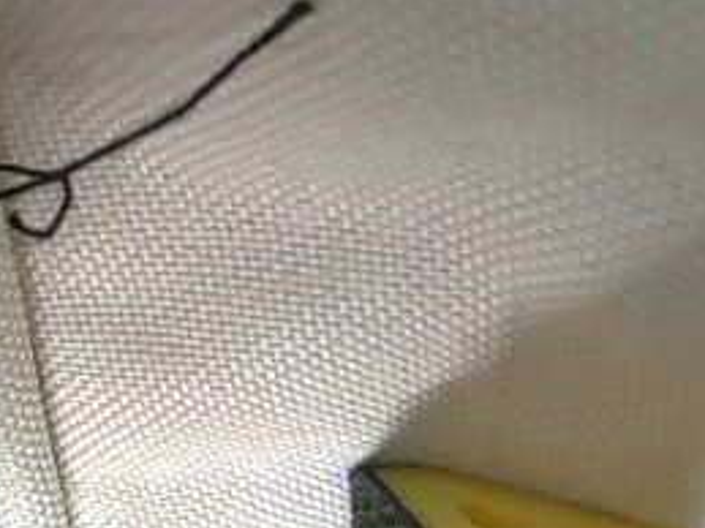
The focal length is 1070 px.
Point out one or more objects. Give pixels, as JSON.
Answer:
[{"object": "loose black thread", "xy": [178, 112]}]

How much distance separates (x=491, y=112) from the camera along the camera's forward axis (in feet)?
0.22

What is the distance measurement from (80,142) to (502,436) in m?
0.04

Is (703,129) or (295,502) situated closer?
(703,129)

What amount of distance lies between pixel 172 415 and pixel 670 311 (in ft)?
0.12

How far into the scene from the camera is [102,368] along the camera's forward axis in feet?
0.26

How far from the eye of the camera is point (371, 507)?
0.09 meters

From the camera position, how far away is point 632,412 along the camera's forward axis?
3.25 inches

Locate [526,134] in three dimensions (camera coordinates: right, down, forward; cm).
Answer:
(1.0, -0.8, 6.7)

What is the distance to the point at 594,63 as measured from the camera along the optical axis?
63mm

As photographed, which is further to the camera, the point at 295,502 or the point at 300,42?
the point at 295,502

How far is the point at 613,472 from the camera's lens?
0.283ft

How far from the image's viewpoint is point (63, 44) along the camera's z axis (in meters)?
0.06

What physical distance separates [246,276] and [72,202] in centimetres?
1.3

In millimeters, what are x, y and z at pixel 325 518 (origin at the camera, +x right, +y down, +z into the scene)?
(-3, 21, 92)

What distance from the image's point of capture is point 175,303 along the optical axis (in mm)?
75
